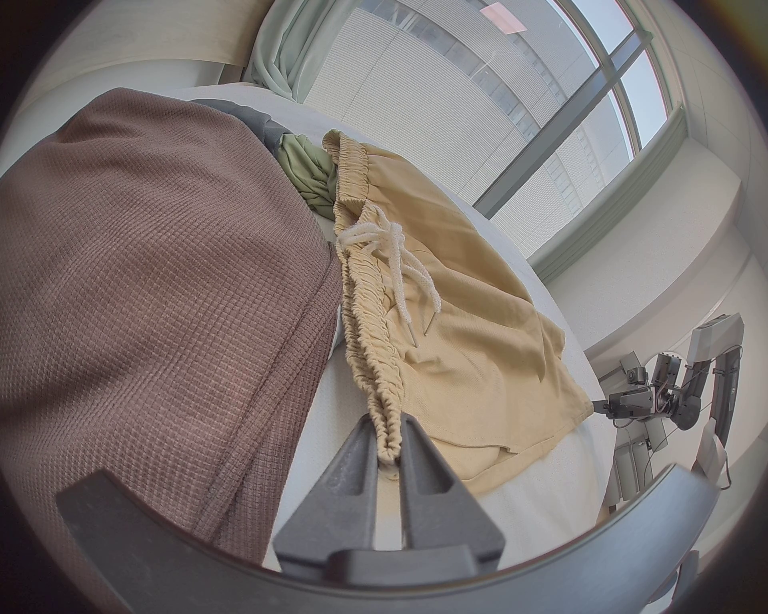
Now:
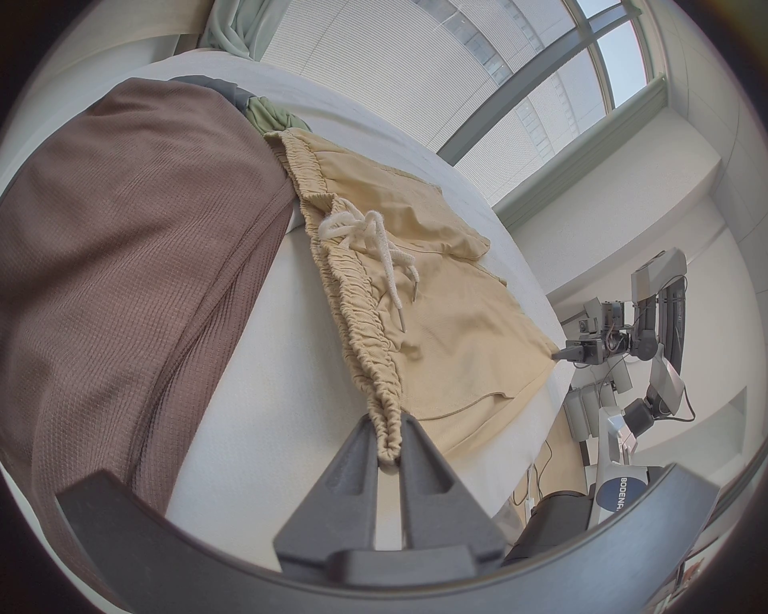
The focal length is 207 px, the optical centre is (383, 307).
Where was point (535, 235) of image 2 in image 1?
[566, 290]
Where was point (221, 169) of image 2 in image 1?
[211, 254]
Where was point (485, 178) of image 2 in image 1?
[516, 234]
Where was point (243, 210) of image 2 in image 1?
[246, 347]
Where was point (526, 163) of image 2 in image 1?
[556, 217]
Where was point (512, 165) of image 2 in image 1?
[543, 219]
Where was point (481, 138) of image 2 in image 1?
[513, 193]
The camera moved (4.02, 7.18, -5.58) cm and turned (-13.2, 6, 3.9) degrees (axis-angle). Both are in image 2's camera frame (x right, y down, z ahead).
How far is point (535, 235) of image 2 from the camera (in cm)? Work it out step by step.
Match in image 1: (566, 290)
Lens distortion: too large to triangulate
Depth ≈ 169.7 cm
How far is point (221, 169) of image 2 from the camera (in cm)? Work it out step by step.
Match in image 1: (211, 254)
Lens distortion: too large to triangulate
Depth ≈ 11.1 cm
